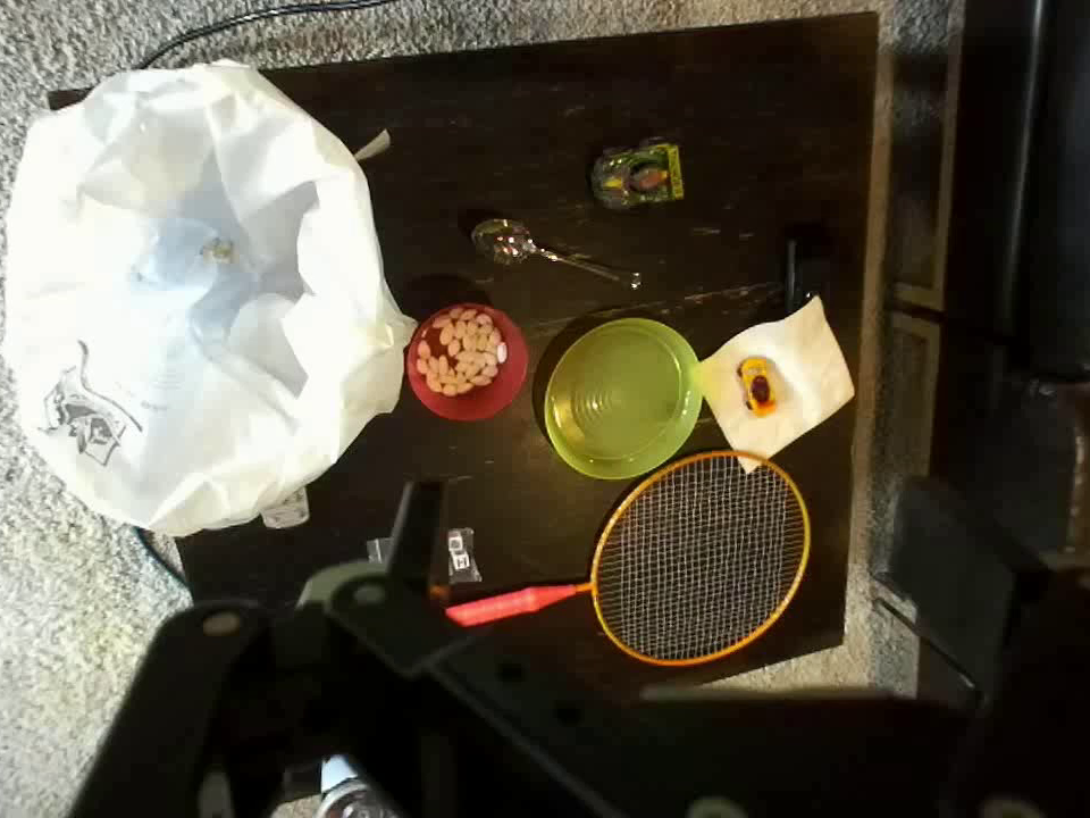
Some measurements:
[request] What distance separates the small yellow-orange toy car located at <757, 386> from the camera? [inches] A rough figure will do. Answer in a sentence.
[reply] Measured from the camera, the small yellow-orange toy car located at <757, 386> is 38in away.
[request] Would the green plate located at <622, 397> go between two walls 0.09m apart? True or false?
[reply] false
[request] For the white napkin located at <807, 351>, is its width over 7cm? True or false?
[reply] true
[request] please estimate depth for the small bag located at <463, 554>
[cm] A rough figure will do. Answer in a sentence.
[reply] The small bag located at <463, 554> lies at roughly 94cm from the camera.
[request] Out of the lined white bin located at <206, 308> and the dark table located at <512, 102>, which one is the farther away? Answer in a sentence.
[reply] Of the lined white bin located at <206, 308> and the dark table located at <512, 102>, the one farther from the camera is the dark table.
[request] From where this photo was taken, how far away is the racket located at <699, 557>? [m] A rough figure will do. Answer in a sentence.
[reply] The estimated depth of the racket located at <699, 557> from the camera is 1.02m.
